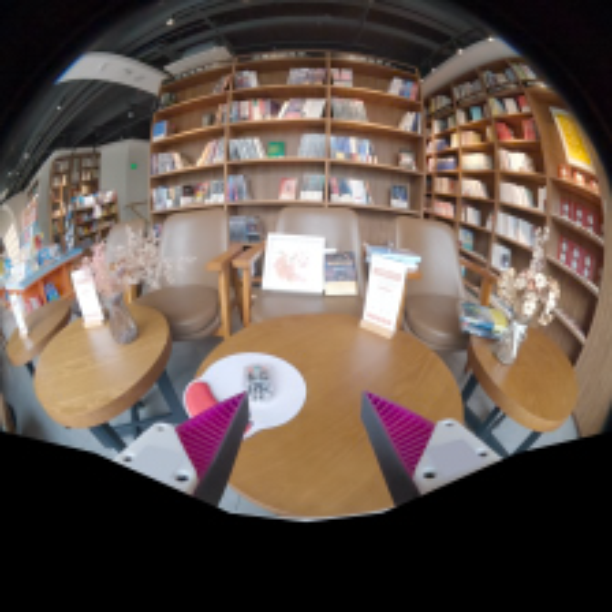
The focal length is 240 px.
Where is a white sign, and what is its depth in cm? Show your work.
Location: (290, 263)
Opposite edges: (266, 262), (323, 262)
Size in pixels = 323 - 266 = 57 px
True size: about 28.8 cm
Distance from the camera = focal length * true size / size in pixels = 240 * 28.8 / 57 = 121.3 cm
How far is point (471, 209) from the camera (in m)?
2.312
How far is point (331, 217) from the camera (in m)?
1.224
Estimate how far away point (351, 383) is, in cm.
49.6
